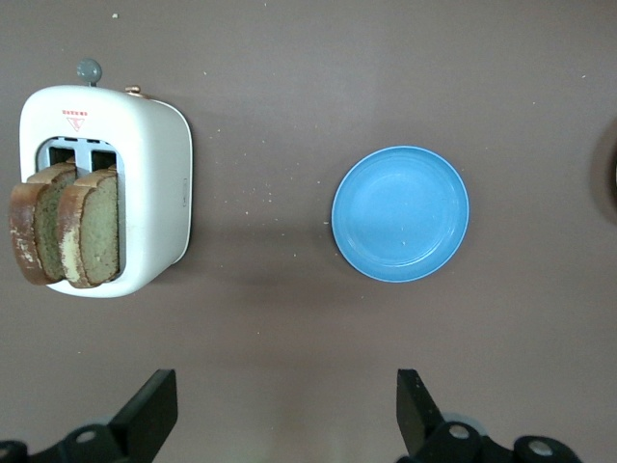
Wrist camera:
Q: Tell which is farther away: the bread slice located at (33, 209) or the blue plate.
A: the blue plate
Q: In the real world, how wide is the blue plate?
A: 7.8 inches
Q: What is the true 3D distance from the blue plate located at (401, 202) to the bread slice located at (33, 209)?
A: 17.2 inches
